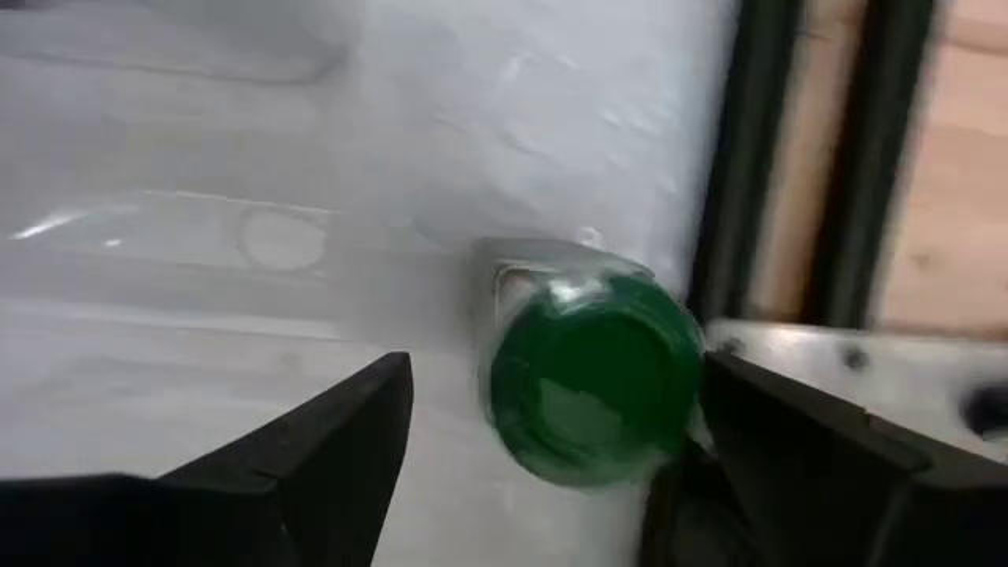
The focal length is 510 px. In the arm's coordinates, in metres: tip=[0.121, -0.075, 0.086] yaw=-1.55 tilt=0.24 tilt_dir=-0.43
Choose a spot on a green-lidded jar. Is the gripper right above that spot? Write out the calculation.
Green-lidded jar: pixel (597, 386)
Where the gripper would land: (563, 374)
Offset right in the picture ≈ 0.005 m
Offset up in the picture ≈ 0.000 m
Picture right, in the arm's axes = (cos(yaw), sin(yaw)) = (cos(-1.55), sin(-1.55)) = (0.021, -1.000)
Picture up, in the arm's axes = (-sin(yaw), cos(yaw)) = (1.000, 0.021)
Move = offset right * picture right + offset up * picture up = 0.005 * (0.021, -1.000) + 0.000 * (1.000, 0.021) = (0.000, -0.005) m
New position = tip + move = (0.121, -0.075) + (0.000, -0.005) = (0.121, -0.080) m
Distance to move = sqrt(0.000^2 + (-0.005)^2) = 0.005 m
Lined up (within 0.02 m)? 0.005 < 0.02, so yes
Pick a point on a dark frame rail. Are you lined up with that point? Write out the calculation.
Dark frame rail: pixel (756, 158)
Where the gripper would land: (563, 374)
Offset right in the picture ≈ 0.094 m
Offset up in the picture ≈ 0.055 m
Picture right, in the arm's axes = (cos(yaw), sin(yaw)) = (cos(-1.55), sin(-1.55)) = (0.021, -1.000)
Picture up, in the arm's axes = (-sin(yaw), cos(yaw)) = (1.000, 0.021)
Move = offset right * picture right + offset up * picture up = 0.094 * (0.021, -1.000) + 0.055 * (1.000, 0.021) = (0.057, -0.093) m
New position = tip + move = (0.121, -0.075) + (0.057, -0.093) = (0.178, -0.168) m
Distance to move = sqrt(0.057^2 + (-0.093)^2) = 0.109 m
Lined up (within 0.02 m)? 0.109 >= 0.02, so no
